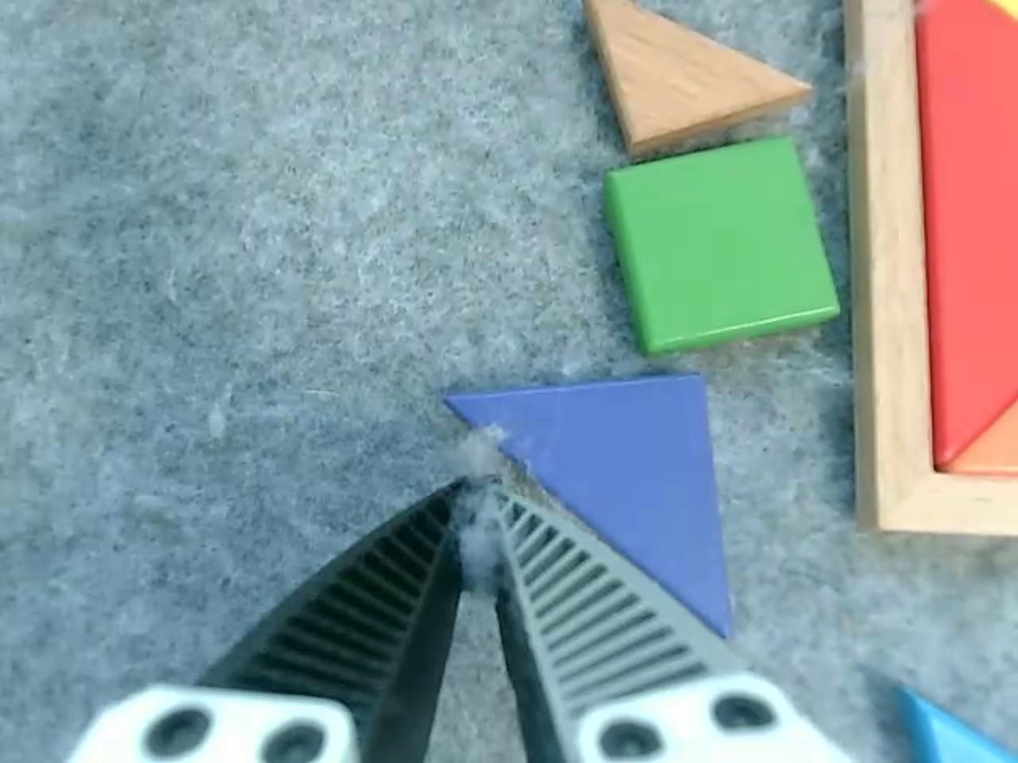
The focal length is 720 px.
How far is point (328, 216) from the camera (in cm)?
14.7
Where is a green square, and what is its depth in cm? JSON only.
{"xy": [722, 258], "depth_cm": 12.9}
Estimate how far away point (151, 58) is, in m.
0.155
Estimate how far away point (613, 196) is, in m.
0.133
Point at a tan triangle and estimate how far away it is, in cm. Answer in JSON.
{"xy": [679, 86], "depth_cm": 13.4}
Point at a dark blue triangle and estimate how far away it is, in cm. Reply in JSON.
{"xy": [621, 449], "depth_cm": 12.7}
